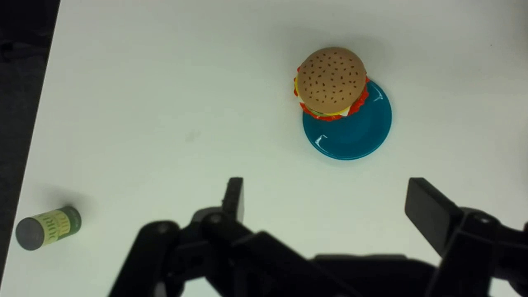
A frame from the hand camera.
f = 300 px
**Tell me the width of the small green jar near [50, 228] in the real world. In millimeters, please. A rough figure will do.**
About 42 millimetres

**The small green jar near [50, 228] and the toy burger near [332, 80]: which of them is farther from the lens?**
The small green jar

